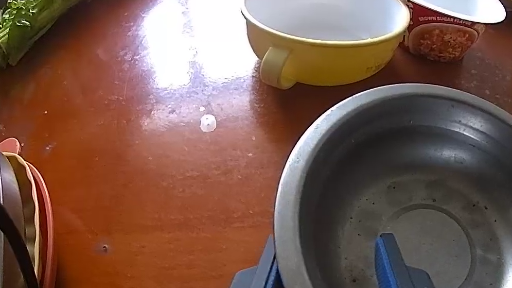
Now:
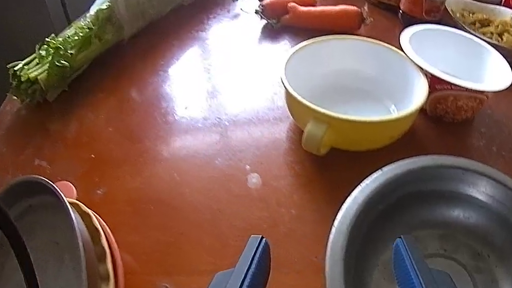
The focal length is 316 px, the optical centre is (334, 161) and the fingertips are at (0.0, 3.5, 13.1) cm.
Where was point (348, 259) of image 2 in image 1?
[305, 202]
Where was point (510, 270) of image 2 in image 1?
out of view
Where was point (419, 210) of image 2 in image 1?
[400, 149]
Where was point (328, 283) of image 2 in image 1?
[276, 236]
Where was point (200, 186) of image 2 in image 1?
[150, 133]
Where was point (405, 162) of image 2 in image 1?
[382, 88]
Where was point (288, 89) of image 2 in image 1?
[247, 18]
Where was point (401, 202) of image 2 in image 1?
[378, 139]
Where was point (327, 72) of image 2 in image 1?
[295, 6]
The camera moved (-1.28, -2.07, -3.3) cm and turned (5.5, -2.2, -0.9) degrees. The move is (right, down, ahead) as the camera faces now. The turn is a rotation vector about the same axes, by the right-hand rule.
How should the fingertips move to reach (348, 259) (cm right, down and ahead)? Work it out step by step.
In image 1: (305, 202)
Lens distortion: small
With the camera's turn undone = (305, 202) rotated by (-5.5, 2.2, 0.9) degrees = (316, 233)
Shift in x = 316 − 348 = -32 px
Pixels from centre = 316 − 334 = -18 px
Depth = (focal length × move right − pixels from centre × move ahead) / shift = (316 × (-1.28) − (-18) × (-3.3)) / (-32) = (-404.48 − 59.4) / (-32) = -463.88 / (-32) = 14.5 cm
Right of the camera ≈ 0.6 cm
Down from the camera ≈ 4.7 cm
Offset = (right, down, depth) − fingertips = (0.6, 4.7, 14.5) − (0.0, 3.5, 13.1) = (0.6, 1.2, 1.4) cm
Would closing now pinch that exact spot? maybe
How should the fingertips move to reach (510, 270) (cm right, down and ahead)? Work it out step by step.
In image 1: out of view, so can't triangulate
Depth ≈ 17.9 cm
Right of the camera ≈ 11.8 cm
Down from the camera ≈ 7.3 cm
Offset = (right, down, depth) − fingertips = (11.8, 7.3, 17.9) − (0.0, 3.5, 13.1) = (11.8, 3.8, 4.8) cm
Would closing now pinch that exact spot? no
